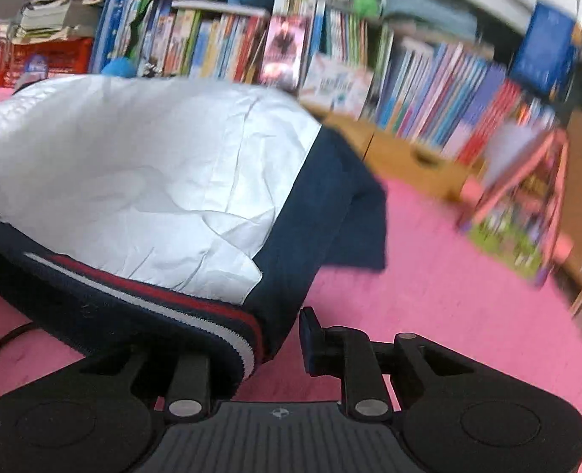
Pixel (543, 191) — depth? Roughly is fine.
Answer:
361 mm, roughly.
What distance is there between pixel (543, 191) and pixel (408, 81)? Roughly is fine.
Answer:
Around 304 mm, point to point.
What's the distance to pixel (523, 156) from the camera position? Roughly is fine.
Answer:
I'd say 406 mm.
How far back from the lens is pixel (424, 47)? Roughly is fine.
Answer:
473 mm or so.
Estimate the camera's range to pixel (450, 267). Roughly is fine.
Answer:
Approximately 356 mm.
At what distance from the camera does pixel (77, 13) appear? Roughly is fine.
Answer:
417 mm from the camera.
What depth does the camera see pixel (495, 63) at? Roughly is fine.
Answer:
It's about 477 mm away.
